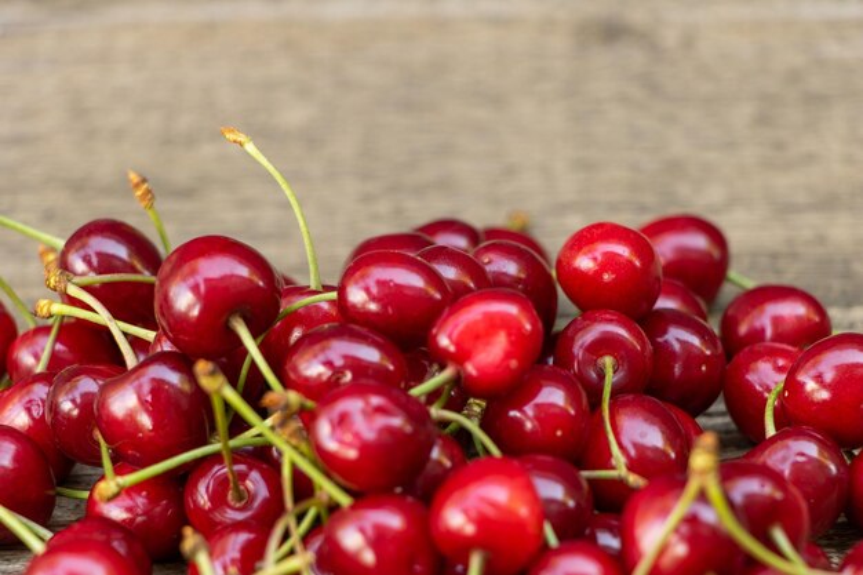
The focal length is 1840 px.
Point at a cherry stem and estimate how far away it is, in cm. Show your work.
Location: (287, 192)
Edge pixels: (235, 128), (320, 287)
Size in the image = √((320 − 235)² + (287 − 128)²) = 180 px
True size ≈ 3.3 cm
Distance = focal length × true size / size in the image = 1840 × 3.3 / 180 = 33.7 cm
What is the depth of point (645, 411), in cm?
32.2
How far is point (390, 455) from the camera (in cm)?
28.3
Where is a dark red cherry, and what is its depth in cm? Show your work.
Location: (214, 294)
Edge pixels: (159, 326), (269, 264)
Size in the image = √((269 − 159)² + (326 − 264)²) = 126 px
True size ≈ 2.1 cm
Distance = focal length × true size / size in the image = 1840 × 2.1 / 126 = 30.7 cm
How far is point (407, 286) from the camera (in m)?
0.313
